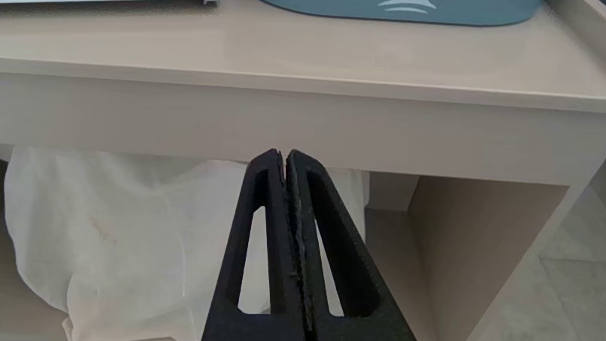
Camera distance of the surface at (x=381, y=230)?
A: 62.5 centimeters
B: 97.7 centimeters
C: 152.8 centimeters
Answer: B
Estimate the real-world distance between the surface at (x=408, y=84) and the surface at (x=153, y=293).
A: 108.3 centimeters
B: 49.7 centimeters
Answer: B
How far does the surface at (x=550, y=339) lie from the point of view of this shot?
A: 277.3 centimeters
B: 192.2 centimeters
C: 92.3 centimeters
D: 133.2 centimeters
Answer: D
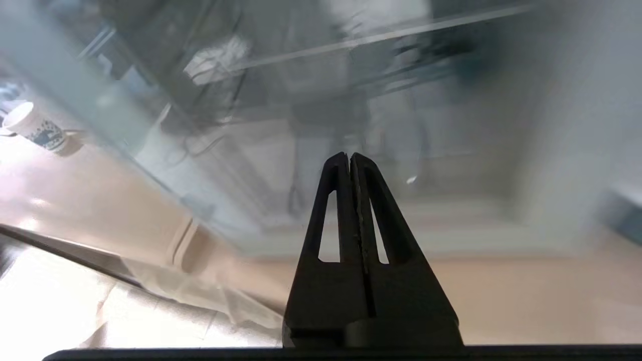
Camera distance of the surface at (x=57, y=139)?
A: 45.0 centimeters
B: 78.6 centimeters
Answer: B
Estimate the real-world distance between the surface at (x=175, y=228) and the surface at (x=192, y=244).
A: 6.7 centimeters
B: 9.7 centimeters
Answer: A
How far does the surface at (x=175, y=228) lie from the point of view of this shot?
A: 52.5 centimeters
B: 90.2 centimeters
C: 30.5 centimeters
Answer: A
